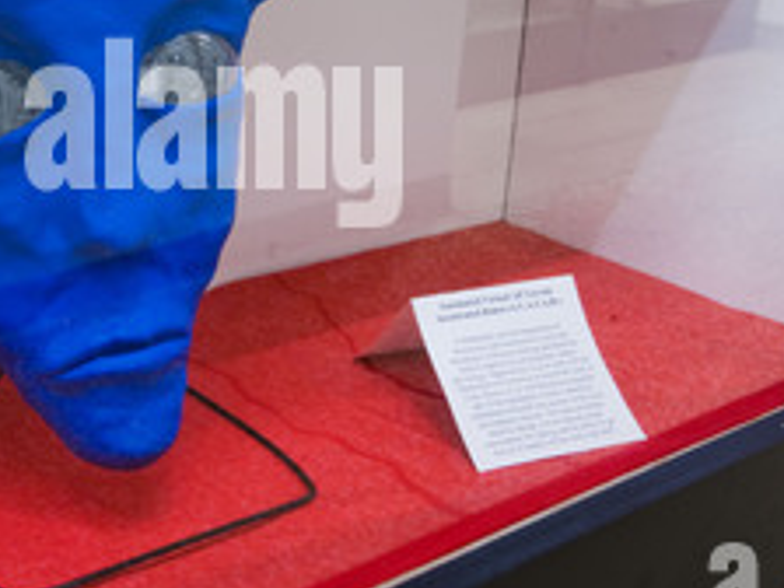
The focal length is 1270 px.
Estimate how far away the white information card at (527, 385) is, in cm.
101.6
